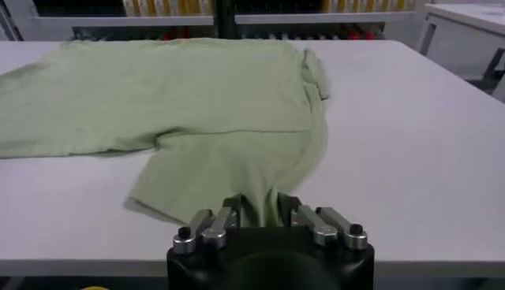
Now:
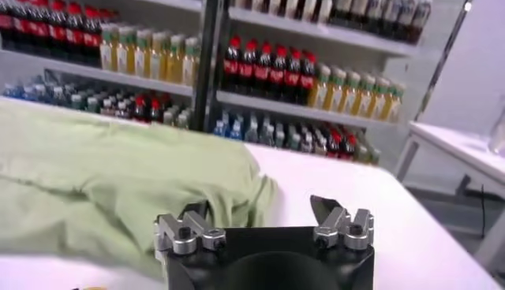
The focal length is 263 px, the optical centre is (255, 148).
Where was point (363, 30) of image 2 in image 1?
out of view
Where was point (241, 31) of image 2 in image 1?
out of view
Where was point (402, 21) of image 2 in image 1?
out of view
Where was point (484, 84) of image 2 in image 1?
out of view
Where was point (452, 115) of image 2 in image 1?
out of view
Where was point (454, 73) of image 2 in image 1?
out of view
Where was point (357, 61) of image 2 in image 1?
out of view
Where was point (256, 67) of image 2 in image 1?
out of view
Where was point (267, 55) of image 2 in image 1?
out of view
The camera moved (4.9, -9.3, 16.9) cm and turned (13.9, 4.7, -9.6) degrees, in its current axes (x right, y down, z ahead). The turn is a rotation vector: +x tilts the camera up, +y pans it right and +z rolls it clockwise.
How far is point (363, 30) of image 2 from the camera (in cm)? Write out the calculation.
In image 1: out of view, so can't triangulate
Depth by eye ~ 117.1 cm
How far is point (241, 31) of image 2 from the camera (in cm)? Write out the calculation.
In image 1: out of view, so can't triangulate
Depth by eye ~ 138.2 cm
